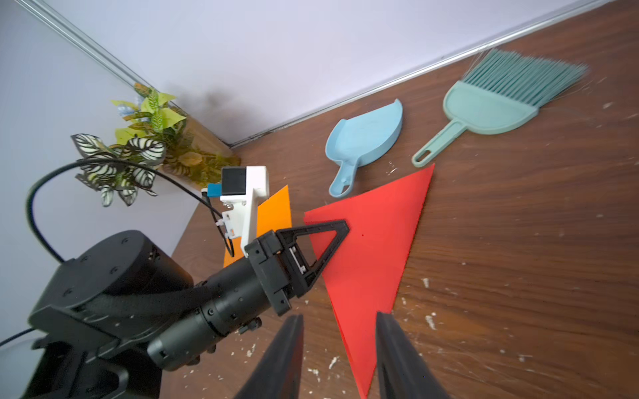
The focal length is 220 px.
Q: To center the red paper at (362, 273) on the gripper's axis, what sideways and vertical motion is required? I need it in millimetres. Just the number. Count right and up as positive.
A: [38, -101]
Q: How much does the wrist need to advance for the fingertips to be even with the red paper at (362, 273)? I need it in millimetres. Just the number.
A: 137
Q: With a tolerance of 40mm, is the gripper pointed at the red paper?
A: No
